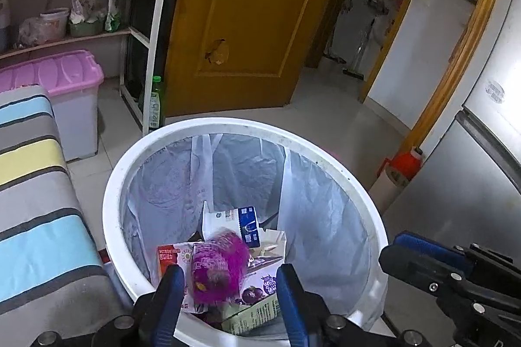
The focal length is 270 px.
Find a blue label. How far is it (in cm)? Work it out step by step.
Position in the image: (244, 221)
Edges: (245, 207), (253, 248)
Apparent size = √((253 - 245)² + (248 - 207)²) = 42 px
Actual size ≈ 4.8 cm
Depth = focal length · actual size / apparent size = 270 · 4.8 / 42 = 30.9 cm
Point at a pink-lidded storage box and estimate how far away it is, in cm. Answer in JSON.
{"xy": [61, 80], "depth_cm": 63.9}
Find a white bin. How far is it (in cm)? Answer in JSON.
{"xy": [110, 201], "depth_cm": 17.3}
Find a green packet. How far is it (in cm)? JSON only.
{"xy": [253, 317], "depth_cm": 21.6}
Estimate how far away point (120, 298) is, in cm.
14.5
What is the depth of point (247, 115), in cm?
137.8
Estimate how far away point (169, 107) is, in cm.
112.2
